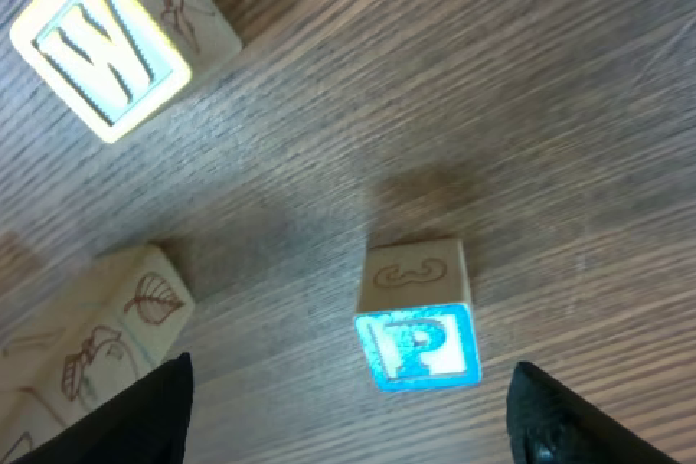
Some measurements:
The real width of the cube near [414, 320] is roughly 1.2 in.
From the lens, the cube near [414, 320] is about 4.7 in away.
